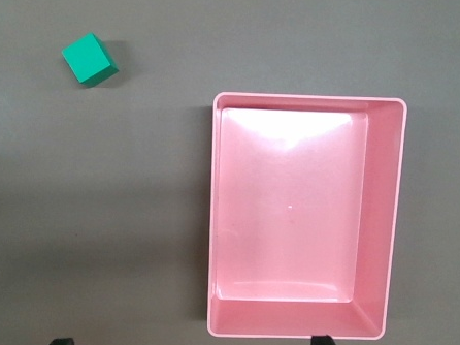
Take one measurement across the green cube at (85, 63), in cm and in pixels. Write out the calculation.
Physical size ≈ 5.3 cm
Endpoints: (73, 71), (106, 50)
Size in pixels = √((106 - 73)² + (71 - 50)²) = 39 px
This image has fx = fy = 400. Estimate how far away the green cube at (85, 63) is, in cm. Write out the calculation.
Depth = focal length × physical size / size in pixels = 400 × 5.3 / 39 = 54.4 cm
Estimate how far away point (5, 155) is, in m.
0.598
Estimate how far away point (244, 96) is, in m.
0.499
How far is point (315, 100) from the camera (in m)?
0.512
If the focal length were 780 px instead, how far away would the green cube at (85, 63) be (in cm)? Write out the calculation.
Depth = focal length × physical size / size in pixels = 780 × 5.3 / 39 = 106.0 cm
